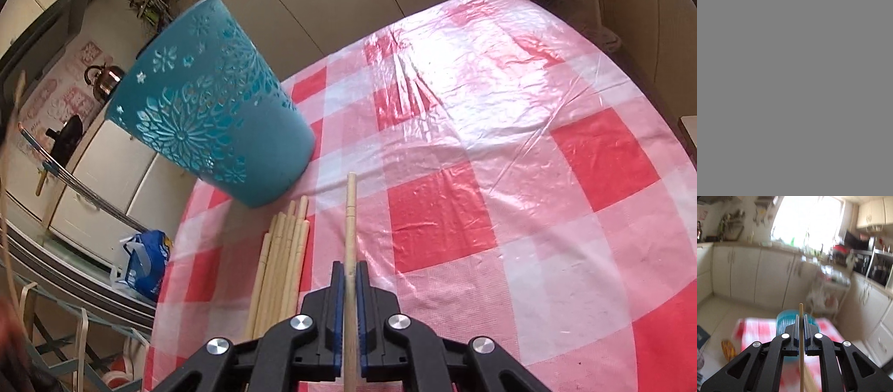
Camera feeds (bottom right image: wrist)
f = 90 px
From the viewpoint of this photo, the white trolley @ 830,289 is 84.0 cm away.
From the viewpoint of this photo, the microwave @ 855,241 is 115.5 cm away.
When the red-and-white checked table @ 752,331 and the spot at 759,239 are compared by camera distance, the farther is the spot at 759,239.
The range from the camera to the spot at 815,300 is 86.6 cm.
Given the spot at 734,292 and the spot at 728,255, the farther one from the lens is the spot at 734,292.
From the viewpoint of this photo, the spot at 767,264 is 94.1 cm away.
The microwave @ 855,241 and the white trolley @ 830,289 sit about 114.1 cm from each other.
